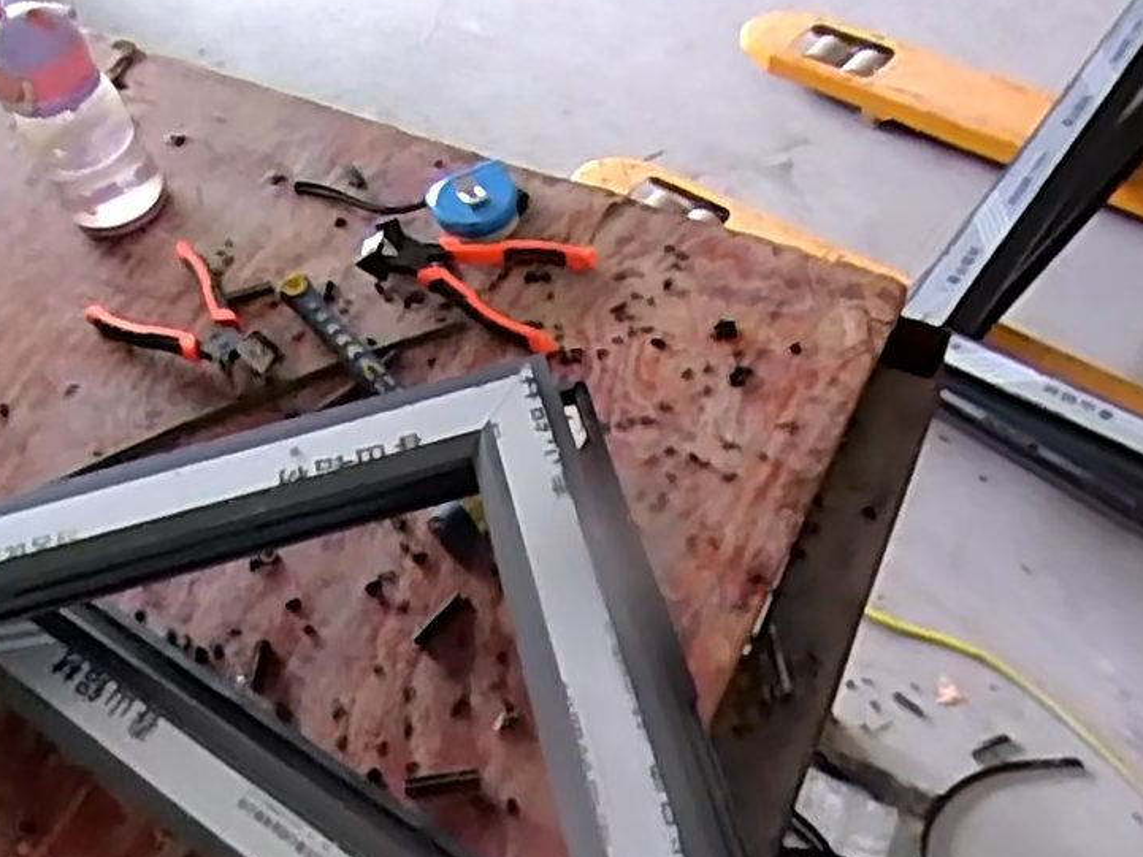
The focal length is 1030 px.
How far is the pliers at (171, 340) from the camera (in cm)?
75.6
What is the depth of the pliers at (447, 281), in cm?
75.4
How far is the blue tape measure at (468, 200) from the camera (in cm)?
79.6
